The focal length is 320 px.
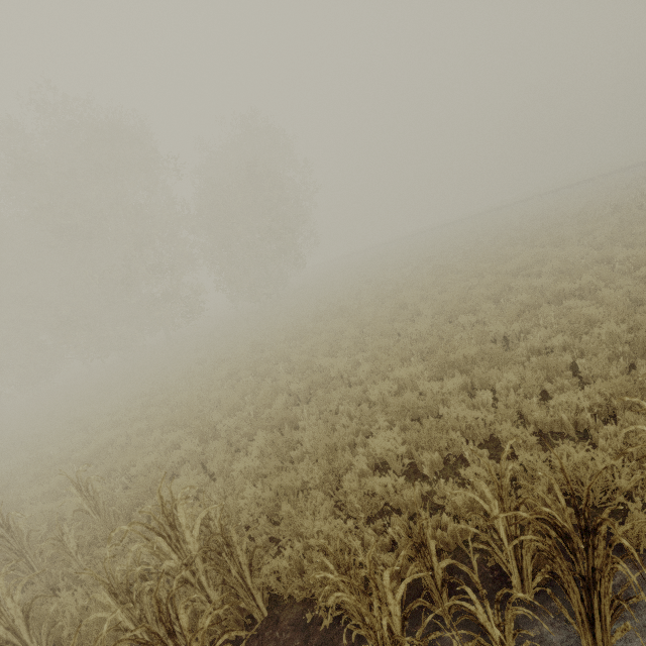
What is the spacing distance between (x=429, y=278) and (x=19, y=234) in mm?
27964

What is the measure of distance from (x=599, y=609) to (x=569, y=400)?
3.04 metres

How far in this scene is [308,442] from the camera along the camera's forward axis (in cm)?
645

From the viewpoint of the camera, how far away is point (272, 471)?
5.88 meters

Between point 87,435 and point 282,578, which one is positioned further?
point 87,435

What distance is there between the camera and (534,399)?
5.31m

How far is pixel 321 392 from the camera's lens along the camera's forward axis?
788cm

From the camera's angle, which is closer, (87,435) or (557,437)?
(557,437)

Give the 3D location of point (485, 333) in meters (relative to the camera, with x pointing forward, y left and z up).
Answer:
(8.09, -4.06, -0.27)

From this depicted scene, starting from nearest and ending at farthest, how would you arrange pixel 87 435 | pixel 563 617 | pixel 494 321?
pixel 563 617 → pixel 494 321 → pixel 87 435

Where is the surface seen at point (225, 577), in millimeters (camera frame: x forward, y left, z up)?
(3615, 1090, -2853)

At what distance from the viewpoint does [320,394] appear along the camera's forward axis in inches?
309

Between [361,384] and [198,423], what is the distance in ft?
14.4

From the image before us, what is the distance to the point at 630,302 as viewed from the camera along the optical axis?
7137 mm

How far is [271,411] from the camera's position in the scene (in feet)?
27.5

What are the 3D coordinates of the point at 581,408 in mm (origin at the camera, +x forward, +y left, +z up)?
(4832, -3873, -1276)

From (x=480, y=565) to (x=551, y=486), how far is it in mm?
1309

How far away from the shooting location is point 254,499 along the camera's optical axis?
5445mm

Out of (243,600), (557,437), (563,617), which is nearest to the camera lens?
(563,617)

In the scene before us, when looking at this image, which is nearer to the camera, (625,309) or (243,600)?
(243,600)

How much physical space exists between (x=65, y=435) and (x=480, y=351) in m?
14.4

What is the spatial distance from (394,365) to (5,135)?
91.1ft
